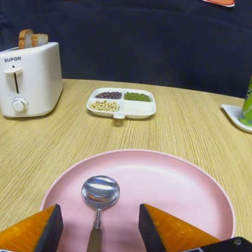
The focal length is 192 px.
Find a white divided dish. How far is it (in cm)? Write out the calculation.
Position in the image: (122, 103)
Edge pixels: (86, 101), (156, 105)
Apparent size = √((156 − 86)² + (105 − 101)²) = 70 px
Physical size ≈ 16.2 cm
Depth = focal length × physical size / apparent size = 192 × 16.2 / 70 = 44.4 cm
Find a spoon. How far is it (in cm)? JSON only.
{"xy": [96, 229], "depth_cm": 15.1}
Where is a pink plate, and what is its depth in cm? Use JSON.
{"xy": [184, 188], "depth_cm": 21.4}
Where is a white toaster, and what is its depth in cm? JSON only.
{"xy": [27, 79], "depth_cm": 34.0}
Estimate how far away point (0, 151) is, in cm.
29.2
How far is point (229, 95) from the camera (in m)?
0.610
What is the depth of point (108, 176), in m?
0.239
